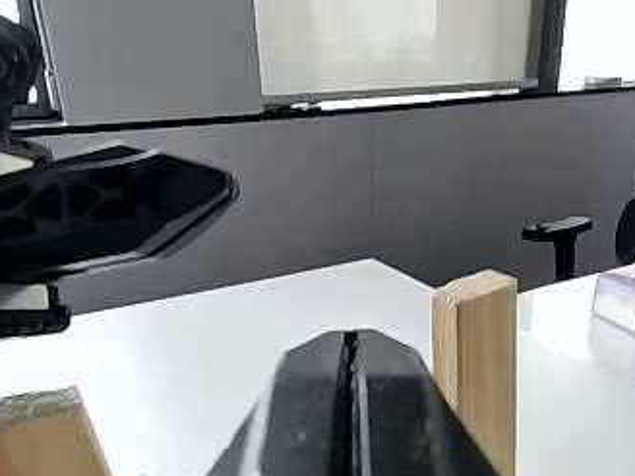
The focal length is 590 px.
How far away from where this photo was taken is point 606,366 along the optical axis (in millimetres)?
616

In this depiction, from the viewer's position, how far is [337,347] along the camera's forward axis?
0.282ft

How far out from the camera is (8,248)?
0.588 feet

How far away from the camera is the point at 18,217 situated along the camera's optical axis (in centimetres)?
17.8

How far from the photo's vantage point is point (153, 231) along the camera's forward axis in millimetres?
169

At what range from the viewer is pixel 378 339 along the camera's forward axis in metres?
0.088

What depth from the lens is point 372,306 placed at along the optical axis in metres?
0.822

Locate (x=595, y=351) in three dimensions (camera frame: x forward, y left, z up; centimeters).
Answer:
(65.3, -32.5, -13.1)

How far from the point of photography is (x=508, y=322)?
17.9 centimetres

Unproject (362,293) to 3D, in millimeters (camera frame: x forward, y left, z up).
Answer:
(874, -68, -83)

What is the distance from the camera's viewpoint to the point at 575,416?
1.733ft
